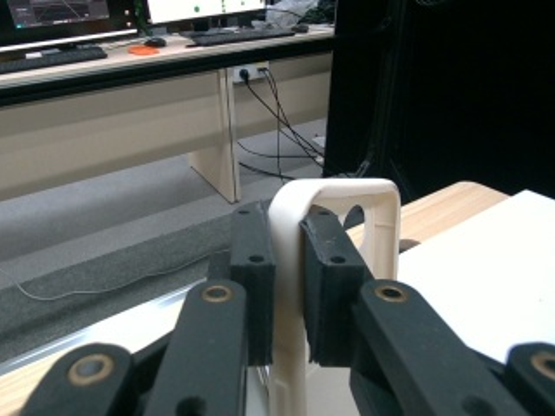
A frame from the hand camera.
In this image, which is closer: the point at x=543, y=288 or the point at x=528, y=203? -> the point at x=543, y=288
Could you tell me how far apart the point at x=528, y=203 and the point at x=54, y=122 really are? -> 1.42 m
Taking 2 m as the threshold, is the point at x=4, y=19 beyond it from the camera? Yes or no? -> no
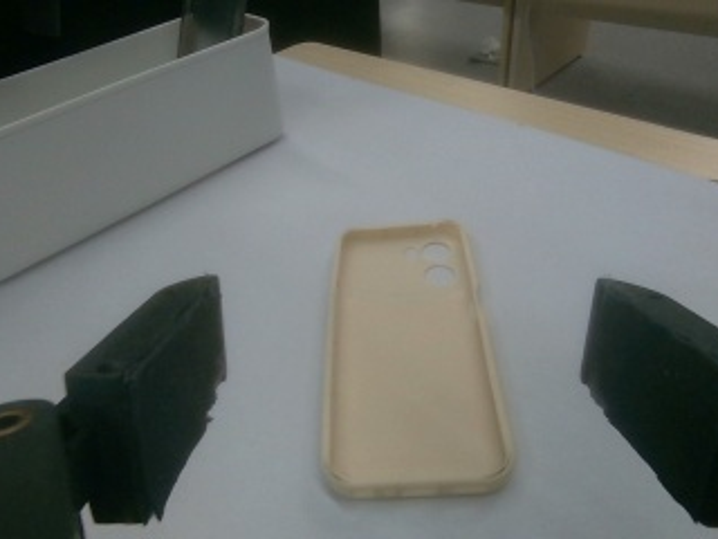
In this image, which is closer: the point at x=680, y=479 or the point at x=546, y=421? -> the point at x=680, y=479
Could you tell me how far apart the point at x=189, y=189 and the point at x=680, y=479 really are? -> 0.38 m
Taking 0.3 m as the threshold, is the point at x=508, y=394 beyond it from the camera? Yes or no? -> no
